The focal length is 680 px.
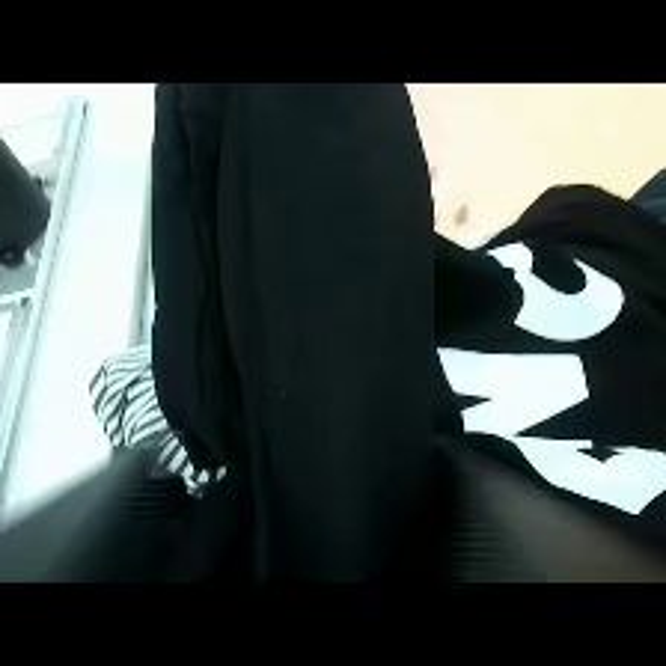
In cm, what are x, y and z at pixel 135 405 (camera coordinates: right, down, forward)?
(-9.4, 2.3, 41.9)

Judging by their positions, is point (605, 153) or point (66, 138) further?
point (66, 138)

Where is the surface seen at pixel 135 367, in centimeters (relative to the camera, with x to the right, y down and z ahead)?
(-9.7, -0.1, 43.2)

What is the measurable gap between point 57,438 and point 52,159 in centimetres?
34.8

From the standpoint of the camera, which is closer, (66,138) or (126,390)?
(126,390)

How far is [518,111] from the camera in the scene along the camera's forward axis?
500mm

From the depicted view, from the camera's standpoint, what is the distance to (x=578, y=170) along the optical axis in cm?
44.7

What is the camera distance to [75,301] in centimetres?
55.2

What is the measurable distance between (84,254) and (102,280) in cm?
4.5

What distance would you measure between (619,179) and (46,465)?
1.369 ft

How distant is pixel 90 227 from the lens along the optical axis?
60.4 centimetres

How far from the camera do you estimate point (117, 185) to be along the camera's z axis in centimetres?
62.9

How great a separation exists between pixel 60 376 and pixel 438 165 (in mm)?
317

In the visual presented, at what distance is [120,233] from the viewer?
1.920 ft

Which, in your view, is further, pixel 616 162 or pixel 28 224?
pixel 28 224

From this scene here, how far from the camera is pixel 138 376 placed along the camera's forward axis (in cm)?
42.7

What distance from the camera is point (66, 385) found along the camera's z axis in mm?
500

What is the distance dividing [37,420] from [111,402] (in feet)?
0.280

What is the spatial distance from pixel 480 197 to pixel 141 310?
0.852 feet

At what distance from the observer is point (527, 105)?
19.68 inches

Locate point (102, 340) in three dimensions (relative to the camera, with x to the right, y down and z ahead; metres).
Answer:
(-0.141, -0.022, 0.516)
